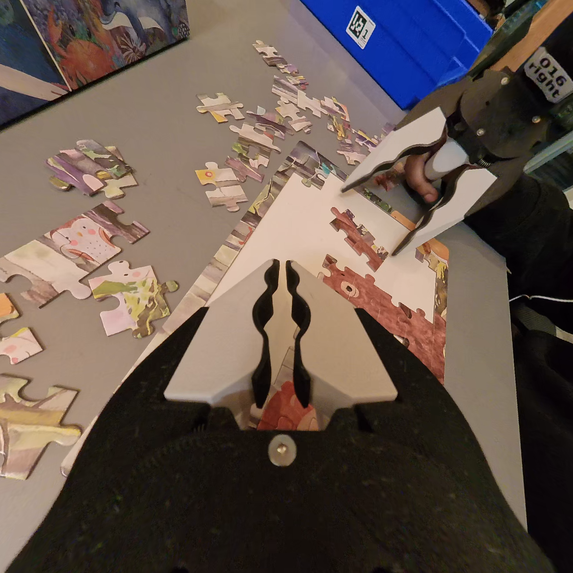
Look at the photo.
How far does the camera sit from the blue plastic crate at (412, 46), in cm?
Answer:
34 cm
How far does the camera sit from the surface at (62, 66), in cm?
Answer:
16 cm
How far does the camera sit from the surface at (427, 144), in cm?
Answer:
21 cm
How far does the camera sit from the surface at (223, 87), in cm?
Answer:
24 cm
How far does the camera sit from the surface at (536, 562), in cm?
Answer:
4 cm
